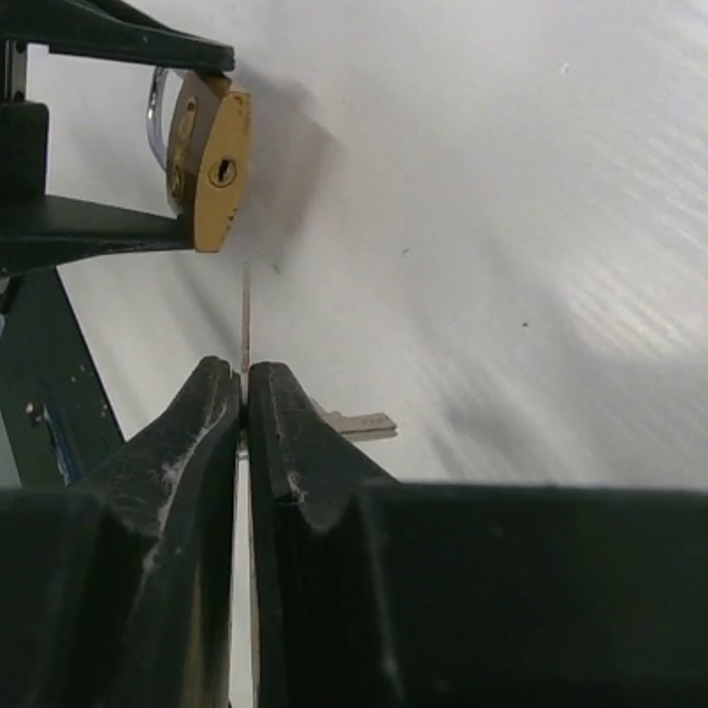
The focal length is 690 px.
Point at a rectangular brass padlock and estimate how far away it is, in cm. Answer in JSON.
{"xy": [209, 136], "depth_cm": 21.9}
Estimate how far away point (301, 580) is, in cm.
4.8
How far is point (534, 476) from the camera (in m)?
0.178
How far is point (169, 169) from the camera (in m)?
0.254
